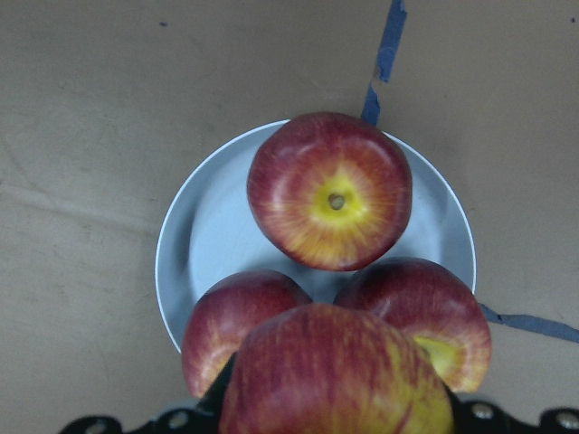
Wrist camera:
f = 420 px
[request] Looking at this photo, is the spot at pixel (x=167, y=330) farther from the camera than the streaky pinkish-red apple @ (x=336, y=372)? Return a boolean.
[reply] True
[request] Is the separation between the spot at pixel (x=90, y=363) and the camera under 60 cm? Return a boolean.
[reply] True
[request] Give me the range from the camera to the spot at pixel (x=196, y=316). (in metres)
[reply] ~0.211 m.
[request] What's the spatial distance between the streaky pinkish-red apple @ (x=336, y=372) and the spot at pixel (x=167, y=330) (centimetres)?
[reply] ~17.2 cm.
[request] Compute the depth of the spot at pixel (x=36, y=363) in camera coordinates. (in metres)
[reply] ~0.280 m.
